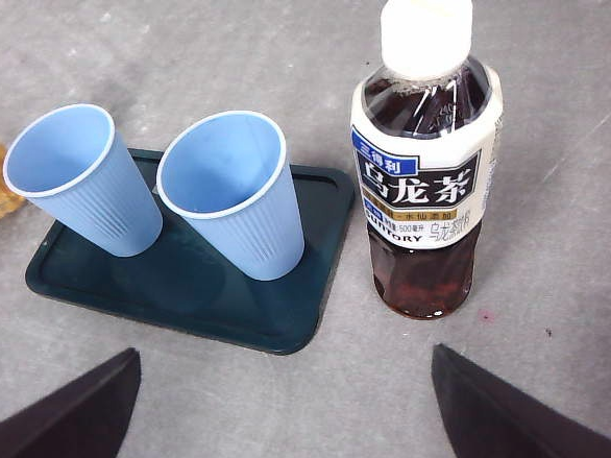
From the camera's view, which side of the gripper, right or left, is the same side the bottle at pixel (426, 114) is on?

Right.

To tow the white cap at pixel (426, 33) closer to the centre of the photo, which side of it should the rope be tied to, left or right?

Left.

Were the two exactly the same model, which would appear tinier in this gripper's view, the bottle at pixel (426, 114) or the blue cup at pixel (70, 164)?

The blue cup.

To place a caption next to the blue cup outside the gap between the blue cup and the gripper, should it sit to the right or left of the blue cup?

Left.

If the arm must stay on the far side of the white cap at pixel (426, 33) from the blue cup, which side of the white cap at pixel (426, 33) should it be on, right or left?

Right.

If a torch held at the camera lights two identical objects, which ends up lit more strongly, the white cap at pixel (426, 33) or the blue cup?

The white cap.

